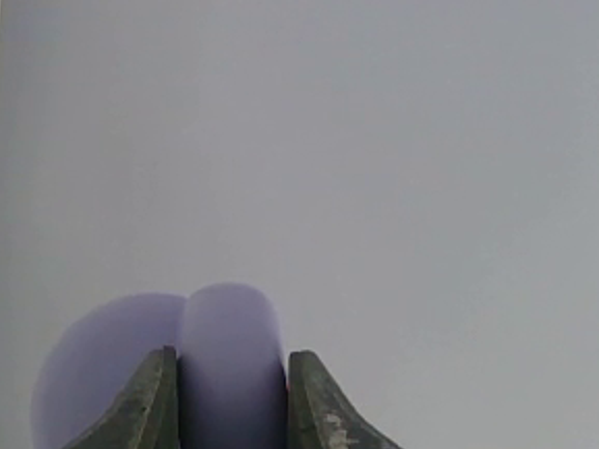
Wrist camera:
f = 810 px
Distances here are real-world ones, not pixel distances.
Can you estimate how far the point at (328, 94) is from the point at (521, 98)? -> Approx. 0.19 metres
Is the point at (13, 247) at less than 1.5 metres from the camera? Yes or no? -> Yes
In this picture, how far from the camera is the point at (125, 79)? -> Approx. 0.74 metres
